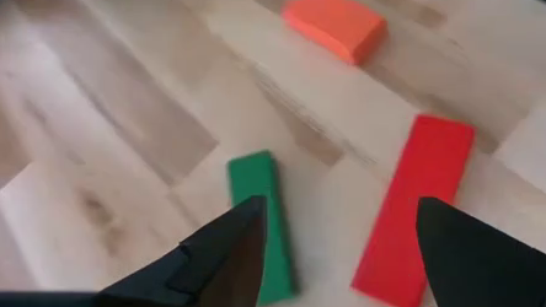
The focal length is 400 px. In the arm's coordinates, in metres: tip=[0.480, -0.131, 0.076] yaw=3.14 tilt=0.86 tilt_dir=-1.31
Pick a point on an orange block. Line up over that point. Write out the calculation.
Orange block: pixel (330, 19)
Going straight down, the gripper lands at: (383, 263)
Error right in the picture ≈ -0.019 m
Error up in the picture ≈ 0.140 m
Picture right, in the arm's axes = (cos(yaw), sin(yaw)) = (cos(3.14), sin(3.14)) = (-1.000, 0.002)
Picture up, in the arm's axes = (-sin(yaw), cos(yaw)) = (-0.002, -1.000)
Move = error right · picture right + error up · picture up = -0.019 · (-1.000, 0.002) + 0.140 · (-0.002, -1.000) = (0.019, -0.140) m
New position = tip + move = (0.480, -0.131) + (0.019, -0.140) = (0.499, -0.271) m
Distance to move = √(0.019² + (-0.140)²) = 0.141 m
Lined up before the move (within 0.02 m)? 0.141 ≥ 0.02, so no
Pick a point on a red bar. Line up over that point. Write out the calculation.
Red bar: pixel (390, 279)
Going straight down, the gripper lands at: (383, 263)
Error right in the picture ≈ 0.002 m
Error up in the picture ≈ -0.007 m
Picture right, in the arm's axes = (cos(yaw), sin(yaw)) = (cos(3.14), sin(3.14)) = (-1.000, 0.002)
Picture up, in the arm's axes = (-sin(yaw), cos(yaw)) = (-0.002, -1.000)
Move = error right · picture right + error up · picture up = 0.002 · (-1.000, 0.002) + (-0.007) · (-0.002, -1.000) = (-0.002, 0.007) m
New position = tip + move = (0.480, -0.131) + (-0.002, 0.007) = (0.478, -0.124) m
Distance to move = √((-0.002)² + 0.007²) = 0.007 m
Lined up before the move (within 0.02 m)? 0.007 < 0.02, so yes
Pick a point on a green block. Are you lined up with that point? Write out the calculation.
Green block: pixel (253, 181)
Going straight down, the gripper lands at: (383, 263)
Error right in the picture ≈ -0.062 m
Error up in the picture ≈ 0.045 m
Picture right, in the arm's axes = (cos(yaw), sin(yaw)) = (cos(3.14), sin(3.14)) = (-1.000, 0.002)
Picture up, in the arm's axes = (-sin(yaw), cos(yaw)) = (-0.002, -1.000)
Move = error right · picture right + error up · picture up = -0.062 · (-1.000, 0.002) + 0.045 · (-0.002, -1.000) = (0.062, -0.045) m
New position = tip + move = (0.480, -0.131) + (0.062, -0.045) = (0.542, -0.176) m
Distance to move = √(0.062² + (-0.045)²) = 0.077 m
Lined up (within 0.02 m)? 0.077 ≥ 0.02, so no
